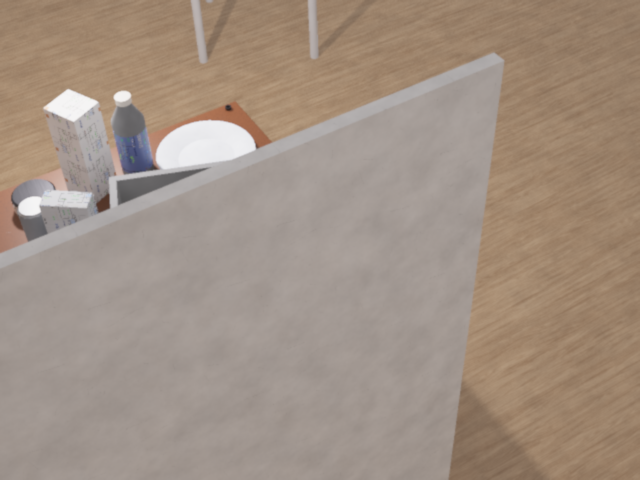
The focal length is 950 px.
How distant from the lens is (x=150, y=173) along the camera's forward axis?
171.1 cm

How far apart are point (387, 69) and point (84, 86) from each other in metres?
1.016

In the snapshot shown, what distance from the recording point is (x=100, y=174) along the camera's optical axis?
5.942 feet

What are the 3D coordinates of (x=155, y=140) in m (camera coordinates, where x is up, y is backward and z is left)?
(0.205, -1.961, 0.338)

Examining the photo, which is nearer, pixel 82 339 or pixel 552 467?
pixel 82 339

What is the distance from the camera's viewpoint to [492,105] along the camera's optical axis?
1.199 metres

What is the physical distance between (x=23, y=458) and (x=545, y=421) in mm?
1413

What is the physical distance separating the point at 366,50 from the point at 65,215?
1883 millimetres

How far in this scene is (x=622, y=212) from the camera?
270.3 cm

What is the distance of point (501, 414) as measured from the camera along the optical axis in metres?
2.248

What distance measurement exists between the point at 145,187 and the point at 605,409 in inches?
48.22

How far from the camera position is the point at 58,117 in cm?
170.9

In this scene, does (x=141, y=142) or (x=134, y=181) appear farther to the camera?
(x=141, y=142)

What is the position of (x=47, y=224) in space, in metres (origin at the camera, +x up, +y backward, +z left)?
(0.026, -1.625, 0.464)

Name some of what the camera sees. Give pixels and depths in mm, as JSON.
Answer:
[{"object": "plate", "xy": [203, 144], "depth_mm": 1942}, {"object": "bottle", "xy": [131, 136], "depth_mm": 1803}]

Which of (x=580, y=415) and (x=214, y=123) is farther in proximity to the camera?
(x=580, y=415)

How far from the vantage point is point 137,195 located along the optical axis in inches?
68.27

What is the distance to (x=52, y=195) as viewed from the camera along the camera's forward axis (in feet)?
5.280
